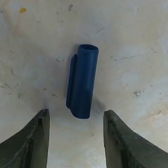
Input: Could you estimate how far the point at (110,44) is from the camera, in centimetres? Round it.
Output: 13 cm.
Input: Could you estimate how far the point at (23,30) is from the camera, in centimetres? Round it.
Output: 13 cm.
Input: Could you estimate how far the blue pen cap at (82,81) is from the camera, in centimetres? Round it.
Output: 13 cm.
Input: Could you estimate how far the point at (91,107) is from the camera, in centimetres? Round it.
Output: 15 cm.
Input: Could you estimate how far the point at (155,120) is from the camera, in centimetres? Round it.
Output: 16 cm.
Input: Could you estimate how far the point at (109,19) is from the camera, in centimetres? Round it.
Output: 13 cm.
